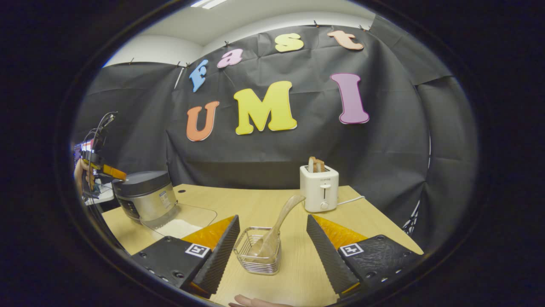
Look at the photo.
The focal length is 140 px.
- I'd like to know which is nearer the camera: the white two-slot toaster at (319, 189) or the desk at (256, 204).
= white two-slot toaster
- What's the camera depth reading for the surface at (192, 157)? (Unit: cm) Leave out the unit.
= 96.3
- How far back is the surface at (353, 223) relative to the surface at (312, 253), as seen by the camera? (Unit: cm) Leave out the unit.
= 9.2
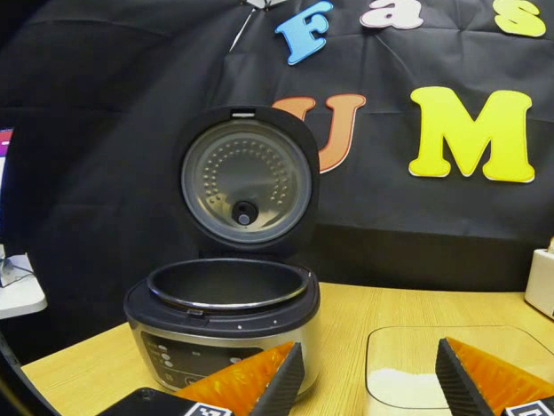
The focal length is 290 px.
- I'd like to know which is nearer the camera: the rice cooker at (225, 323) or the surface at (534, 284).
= rice cooker at (225, 323)
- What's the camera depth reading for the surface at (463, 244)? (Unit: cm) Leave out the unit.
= 56.7
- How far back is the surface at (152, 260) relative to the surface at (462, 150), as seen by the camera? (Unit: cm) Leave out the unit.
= 30.1
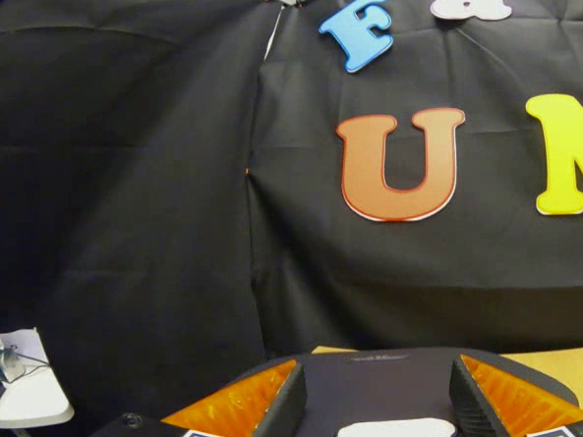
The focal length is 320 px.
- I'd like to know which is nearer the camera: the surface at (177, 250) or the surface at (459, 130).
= surface at (459, 130)
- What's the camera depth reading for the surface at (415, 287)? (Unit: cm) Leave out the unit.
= 59.2
